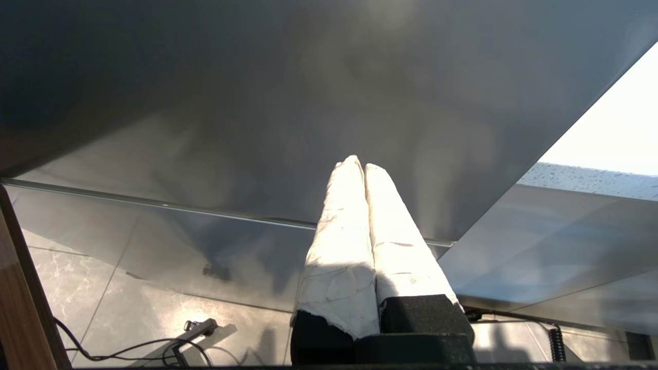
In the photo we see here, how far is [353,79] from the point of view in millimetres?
208

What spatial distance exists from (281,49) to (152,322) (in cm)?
101.0

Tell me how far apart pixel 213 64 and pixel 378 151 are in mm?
134

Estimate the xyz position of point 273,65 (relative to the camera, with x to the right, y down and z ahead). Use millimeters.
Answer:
(-35, -78, 209)

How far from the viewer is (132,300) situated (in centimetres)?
97.9

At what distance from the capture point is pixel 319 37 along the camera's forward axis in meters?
0.187

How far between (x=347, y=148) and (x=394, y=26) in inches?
4.26

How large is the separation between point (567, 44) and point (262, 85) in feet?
0.574

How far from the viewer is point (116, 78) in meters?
0.241

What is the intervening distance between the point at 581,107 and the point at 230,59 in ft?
0.710

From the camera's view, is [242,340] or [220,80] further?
[242,340]

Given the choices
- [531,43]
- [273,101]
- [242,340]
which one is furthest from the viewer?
[242,340]

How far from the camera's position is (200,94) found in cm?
24.1

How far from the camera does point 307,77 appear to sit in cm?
21.3

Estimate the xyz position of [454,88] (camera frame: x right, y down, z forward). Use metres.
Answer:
(0.075, -0.061, 0.202)

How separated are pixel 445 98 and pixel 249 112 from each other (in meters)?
0.139

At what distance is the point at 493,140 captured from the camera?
234mm

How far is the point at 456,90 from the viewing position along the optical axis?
0.667ft

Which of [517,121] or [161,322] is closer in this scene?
[517,121]

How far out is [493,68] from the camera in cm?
18.6

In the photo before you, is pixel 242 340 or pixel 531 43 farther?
pixel 242 340

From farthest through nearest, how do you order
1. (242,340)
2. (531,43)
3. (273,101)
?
(242,340) → (273,101) → (531,43)

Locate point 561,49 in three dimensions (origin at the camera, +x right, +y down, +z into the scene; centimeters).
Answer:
(11.9, -7.2, 17.1)
